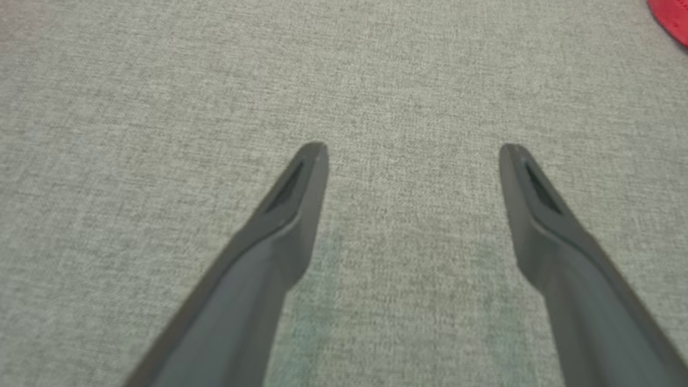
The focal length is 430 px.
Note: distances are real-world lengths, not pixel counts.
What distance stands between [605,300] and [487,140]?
0.300ft

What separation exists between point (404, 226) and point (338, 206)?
22 mm

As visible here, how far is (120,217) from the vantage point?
0.135 metres

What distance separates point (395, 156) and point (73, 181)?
100mm

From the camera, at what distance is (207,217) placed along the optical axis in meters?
0.134

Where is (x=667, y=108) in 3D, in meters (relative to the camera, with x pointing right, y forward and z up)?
(0.132, 0.155, 0.034)

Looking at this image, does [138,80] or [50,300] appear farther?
[138,80]

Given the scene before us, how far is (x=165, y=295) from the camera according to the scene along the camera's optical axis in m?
0.124

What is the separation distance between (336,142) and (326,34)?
5.6cm

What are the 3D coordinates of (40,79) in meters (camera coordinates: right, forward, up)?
(-0.108, 0.160, 0.041)

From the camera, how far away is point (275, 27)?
0.577ft

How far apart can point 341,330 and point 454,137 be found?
0.074 metres

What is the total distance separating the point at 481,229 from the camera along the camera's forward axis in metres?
0.131

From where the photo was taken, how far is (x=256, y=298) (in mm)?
75

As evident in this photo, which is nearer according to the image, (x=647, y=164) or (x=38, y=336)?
(x=38, y=336)

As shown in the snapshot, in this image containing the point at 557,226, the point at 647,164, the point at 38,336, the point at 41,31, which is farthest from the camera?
the point at 41,31

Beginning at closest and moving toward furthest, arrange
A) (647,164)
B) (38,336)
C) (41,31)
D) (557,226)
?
(557,226) → (38,336) → (647,164) → (41,31)

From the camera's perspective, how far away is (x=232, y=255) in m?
0.078

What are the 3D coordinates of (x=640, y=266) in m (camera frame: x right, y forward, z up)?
(0.092, 0.125, -0.023)

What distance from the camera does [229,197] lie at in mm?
137

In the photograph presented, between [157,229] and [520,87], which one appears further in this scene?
[520,87]

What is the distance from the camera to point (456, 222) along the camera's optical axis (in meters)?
0.133

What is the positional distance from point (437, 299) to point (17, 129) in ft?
0.476
